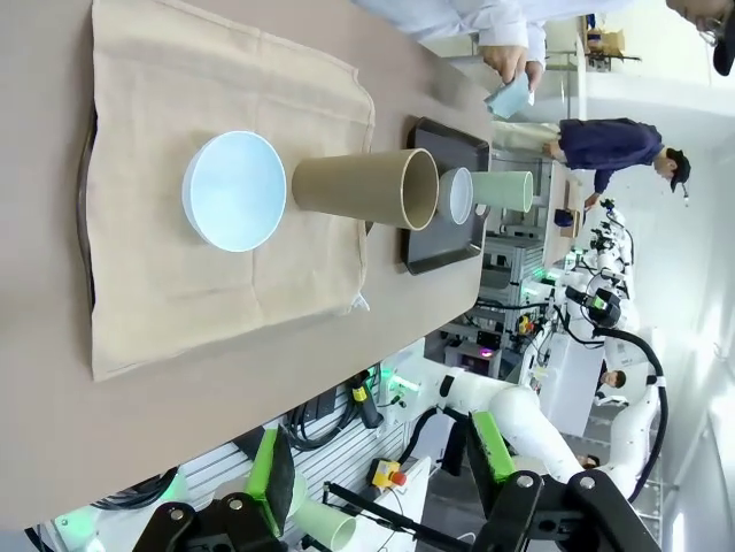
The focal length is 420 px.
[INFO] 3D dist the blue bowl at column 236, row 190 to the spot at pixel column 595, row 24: 463 cm
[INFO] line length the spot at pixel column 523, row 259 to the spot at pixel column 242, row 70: 220 cm
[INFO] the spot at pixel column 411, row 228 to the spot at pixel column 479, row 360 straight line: 316 cm
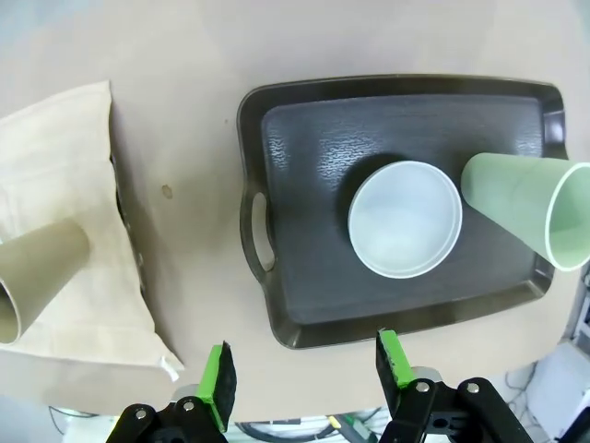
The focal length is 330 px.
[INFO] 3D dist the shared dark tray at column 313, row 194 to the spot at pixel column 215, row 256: 13 cm
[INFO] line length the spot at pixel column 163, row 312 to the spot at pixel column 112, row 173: 18 cm
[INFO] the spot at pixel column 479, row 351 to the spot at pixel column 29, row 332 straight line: 69 cm
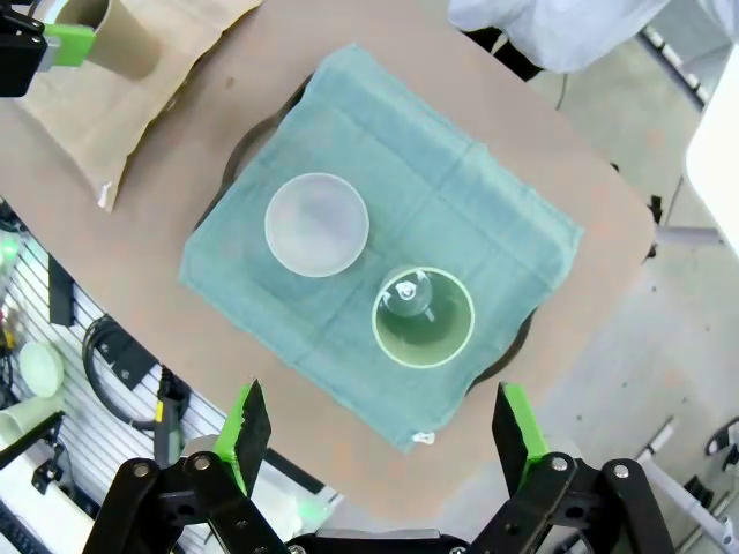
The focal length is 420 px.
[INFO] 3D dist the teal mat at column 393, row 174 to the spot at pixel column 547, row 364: 32 cm
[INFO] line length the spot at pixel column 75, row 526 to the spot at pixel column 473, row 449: 88 cm
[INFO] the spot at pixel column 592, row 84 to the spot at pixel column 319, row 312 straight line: 146 cm
